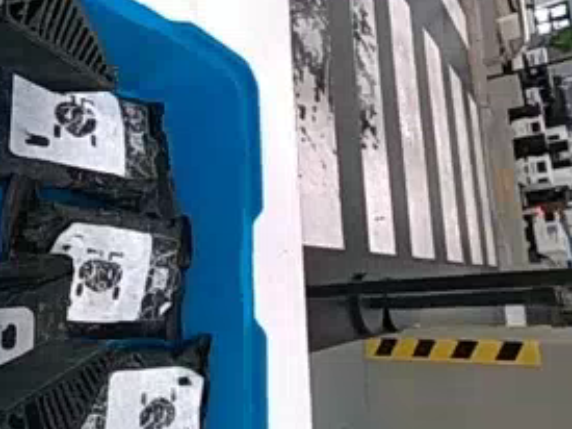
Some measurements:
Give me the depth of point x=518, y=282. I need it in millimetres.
About 1329 mm
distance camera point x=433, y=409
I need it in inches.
About 81.6 in
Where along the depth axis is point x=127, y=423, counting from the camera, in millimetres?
About 259 mm
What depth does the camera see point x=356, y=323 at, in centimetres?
About 228.4 cm
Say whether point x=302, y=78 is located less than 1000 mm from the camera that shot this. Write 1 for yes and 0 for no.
0
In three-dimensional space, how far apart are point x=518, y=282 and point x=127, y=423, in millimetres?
About 1322 mm
